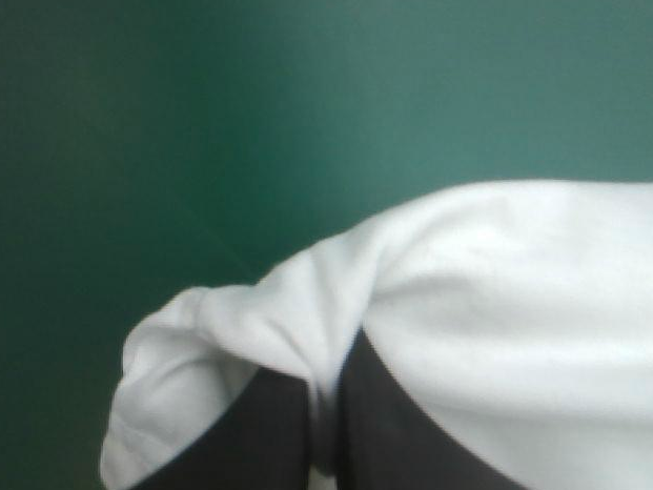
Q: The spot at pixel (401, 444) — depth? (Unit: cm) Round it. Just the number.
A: 7
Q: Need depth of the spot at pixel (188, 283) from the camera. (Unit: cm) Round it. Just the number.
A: 17
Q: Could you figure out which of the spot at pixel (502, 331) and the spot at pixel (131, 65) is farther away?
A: spot at pixel (131, 65)
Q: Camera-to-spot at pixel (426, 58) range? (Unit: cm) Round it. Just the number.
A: 16
